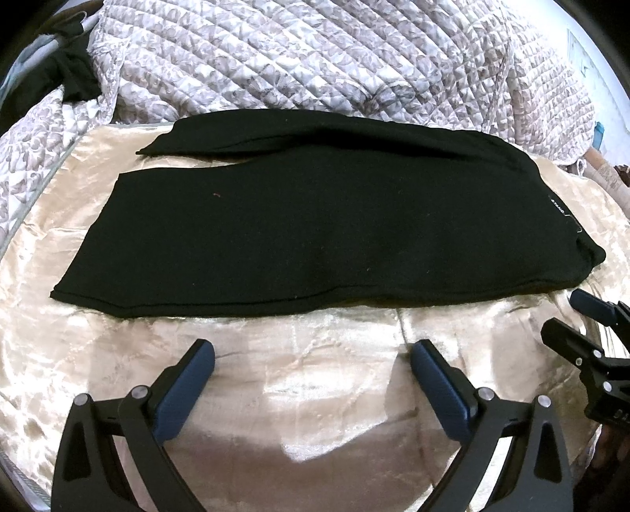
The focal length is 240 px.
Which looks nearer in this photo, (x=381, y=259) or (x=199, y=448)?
(x=199, y=448)

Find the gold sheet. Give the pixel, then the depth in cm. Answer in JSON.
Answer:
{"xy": [315, 414], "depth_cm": 8.9}

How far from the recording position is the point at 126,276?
12.6 centimetres

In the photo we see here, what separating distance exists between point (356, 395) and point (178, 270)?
0.120 meters

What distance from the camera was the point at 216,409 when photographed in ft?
0.286

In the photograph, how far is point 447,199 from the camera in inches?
6.67

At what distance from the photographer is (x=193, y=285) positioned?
0.413ft

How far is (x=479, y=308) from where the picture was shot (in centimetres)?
11.7

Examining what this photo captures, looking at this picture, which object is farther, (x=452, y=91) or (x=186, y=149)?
(x=452, y=91)

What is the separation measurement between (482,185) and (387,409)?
0.229 metres

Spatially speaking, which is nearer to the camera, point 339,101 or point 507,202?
point 507,202

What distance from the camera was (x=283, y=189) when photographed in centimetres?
18.3

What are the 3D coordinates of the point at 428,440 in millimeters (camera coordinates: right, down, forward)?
(52, 75, 78)

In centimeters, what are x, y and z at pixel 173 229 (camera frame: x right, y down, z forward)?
(-10.1, -3.0, 15.4)

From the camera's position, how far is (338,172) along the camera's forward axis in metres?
0.196

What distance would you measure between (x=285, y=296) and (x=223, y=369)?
0.048 m

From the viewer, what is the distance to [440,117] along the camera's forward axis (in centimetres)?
36.0

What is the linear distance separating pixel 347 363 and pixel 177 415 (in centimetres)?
7.5
